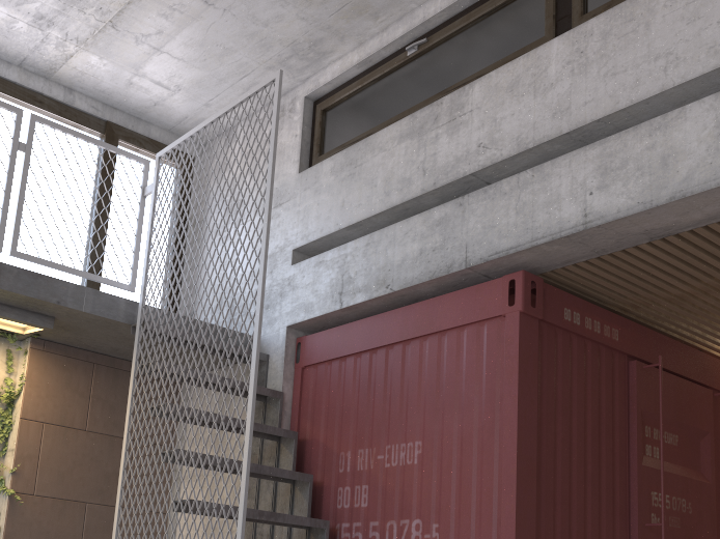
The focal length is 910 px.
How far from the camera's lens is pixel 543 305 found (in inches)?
194

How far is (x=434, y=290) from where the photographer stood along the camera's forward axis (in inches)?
213

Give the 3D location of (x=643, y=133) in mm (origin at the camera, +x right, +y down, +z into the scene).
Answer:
(1306, -614, 4456)

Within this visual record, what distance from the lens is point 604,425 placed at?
5153 millimetres

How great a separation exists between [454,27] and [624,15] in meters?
1.32

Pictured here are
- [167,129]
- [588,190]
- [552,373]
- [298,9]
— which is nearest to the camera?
[588,190]

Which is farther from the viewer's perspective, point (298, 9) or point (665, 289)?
point (298, 9)

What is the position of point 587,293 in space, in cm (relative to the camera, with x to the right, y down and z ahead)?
(130, 15, 534)

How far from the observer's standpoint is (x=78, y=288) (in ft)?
18.4

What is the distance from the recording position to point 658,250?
4.74 meters

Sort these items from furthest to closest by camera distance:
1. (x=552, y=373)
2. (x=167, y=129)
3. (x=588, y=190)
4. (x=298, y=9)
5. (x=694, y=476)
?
(x=167, y=129) > (x=298, y=9) > (x=694, y=476) > (x=552, y=373) > (x=588, y=190)

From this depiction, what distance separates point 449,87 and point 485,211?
1.01 m

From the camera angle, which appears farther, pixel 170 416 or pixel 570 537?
pixel 170 416

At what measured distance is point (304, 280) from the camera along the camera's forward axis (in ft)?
20.3

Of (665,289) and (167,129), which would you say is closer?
(665,289)

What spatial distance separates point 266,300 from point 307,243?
53cm

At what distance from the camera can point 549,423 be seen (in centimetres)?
481

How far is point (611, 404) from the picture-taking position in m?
5.24

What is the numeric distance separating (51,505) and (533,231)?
12.0 feet

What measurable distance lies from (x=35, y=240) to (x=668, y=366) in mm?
4415

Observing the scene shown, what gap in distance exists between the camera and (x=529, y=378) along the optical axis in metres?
4.75

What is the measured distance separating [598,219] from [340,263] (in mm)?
1909

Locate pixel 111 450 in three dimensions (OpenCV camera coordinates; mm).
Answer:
(-1780, 1286, 6320)
